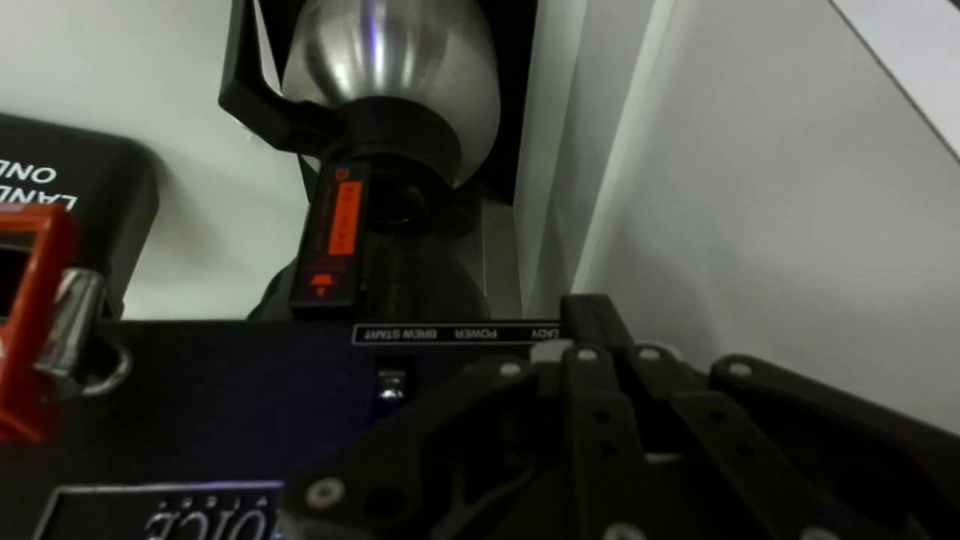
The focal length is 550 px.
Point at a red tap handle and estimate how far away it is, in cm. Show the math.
Position in the image: (28, 411)
Opposite edges: (38, 440), (39, 205)
Apparent size = sqrt((39 - 38)^2 + (440 - 205)^2) = 235 px
Real size ≈ 6.5 cm
Depth = focal length * real size / apparent size = 550 * 6.5 / 235 = 15.2 cm
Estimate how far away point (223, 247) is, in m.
0.673
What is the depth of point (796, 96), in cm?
20.9
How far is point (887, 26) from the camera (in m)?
0.179
